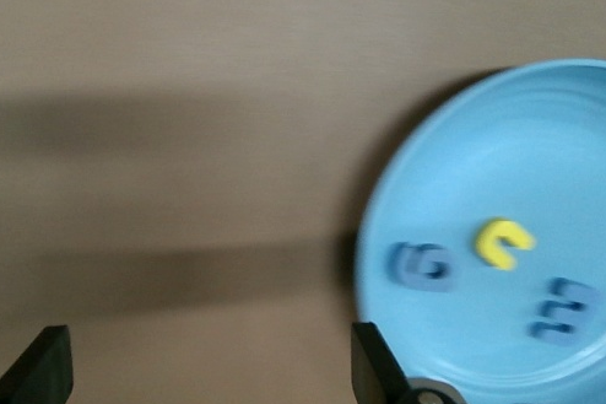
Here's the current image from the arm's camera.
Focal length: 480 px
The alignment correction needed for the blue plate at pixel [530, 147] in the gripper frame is sixteen centimetres right and five centimetres up.
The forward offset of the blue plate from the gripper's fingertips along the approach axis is eight centimetres.
